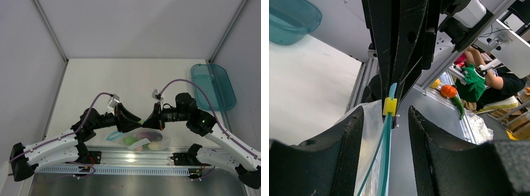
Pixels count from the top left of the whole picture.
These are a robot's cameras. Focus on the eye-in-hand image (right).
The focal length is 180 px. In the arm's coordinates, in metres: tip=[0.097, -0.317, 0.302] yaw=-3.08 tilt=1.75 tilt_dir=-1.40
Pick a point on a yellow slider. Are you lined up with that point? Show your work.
Yellow slider: at (390, 106)
Going straight down, the gripper lands at: (384, 111)
Gap right in the picture ≈ 0.003 m
Gap up in the picture ≈ 0.005 m
Picture right, in the arm's axes = (cos(yaw), sin(yaw)) = (cos(-3.08), sin(-3.08)) = (-0.998, -0.062)
Picture up, in the arm's axes = (-sin(yaw), cos(yaw)) = (0.062, -0.998)
Move = gap right × picture right + gap up × picture up = 0.003 × (-0.998, -0.062) + 0.005 × (0.062, -0.998) = (-0.003, -0.005) m
Target = tip + move = (0.097, -0.317) + (-0.003, -0.005) = (0.094, -0.322) m
Distance to move = √((-0.003)² + (-0.005)²) = 0.006 m
Lined up (within 0.02 m)? 0.006 < 0.02, so yes
